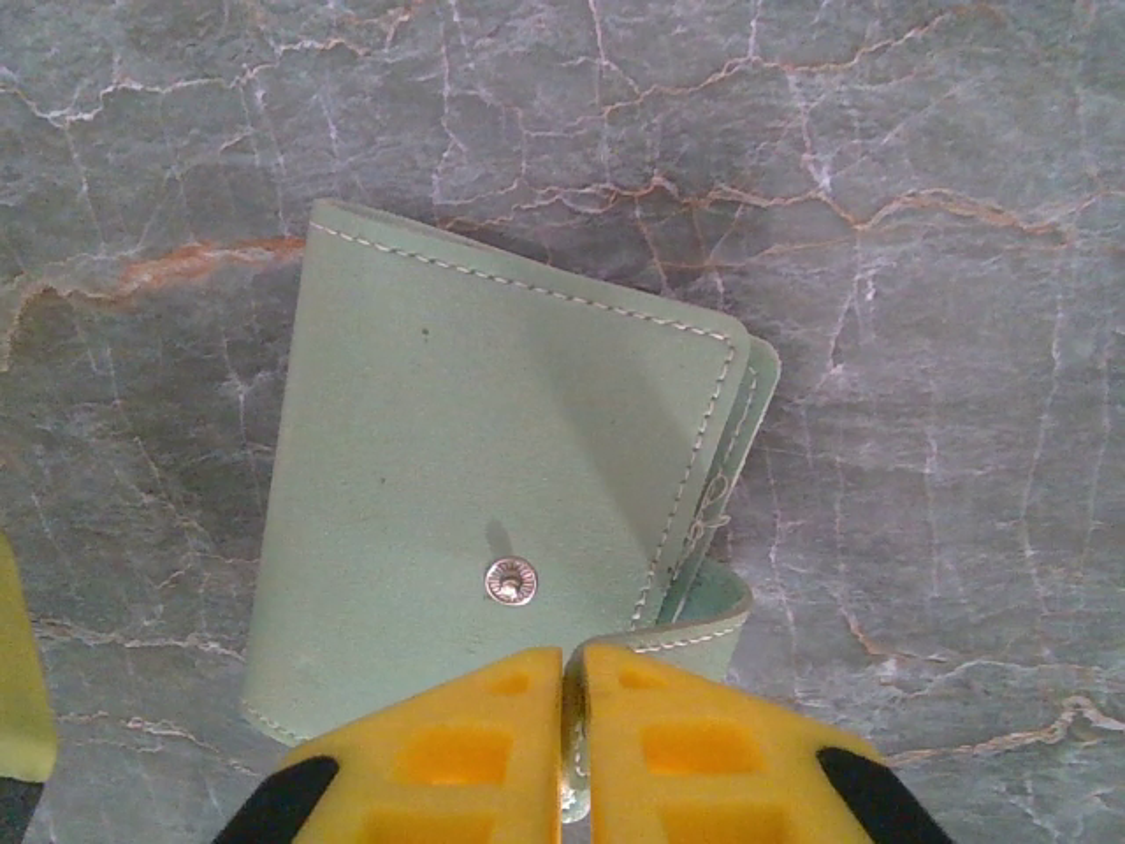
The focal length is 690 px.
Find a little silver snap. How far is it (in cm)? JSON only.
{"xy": [510, 579], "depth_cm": 11.6}
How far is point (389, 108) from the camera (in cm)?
11.5
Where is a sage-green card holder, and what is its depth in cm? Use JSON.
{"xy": [494, 405], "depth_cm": 10.9}
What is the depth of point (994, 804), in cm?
13.6
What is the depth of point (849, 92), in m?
0.104
